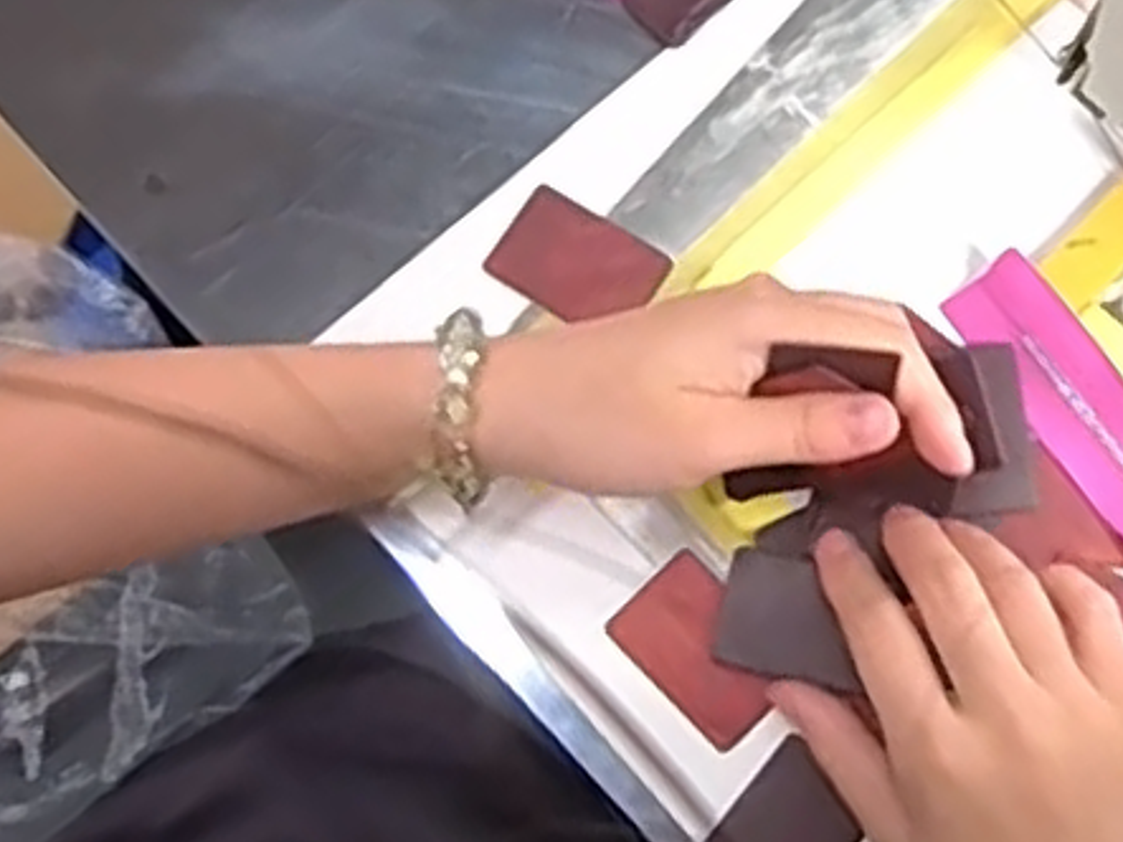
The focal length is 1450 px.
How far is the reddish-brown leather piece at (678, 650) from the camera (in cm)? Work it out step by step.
Edges: (642, 585), (766, 714)
Actual size: about 5.3 cm
Size in pixels = sqrt((766 - 642)^2 + (714 - 585)^2) = 179 px
Depth = focal length * actual size / size in pixels = 1450 * 5.3 / 179 = 42.9 cm
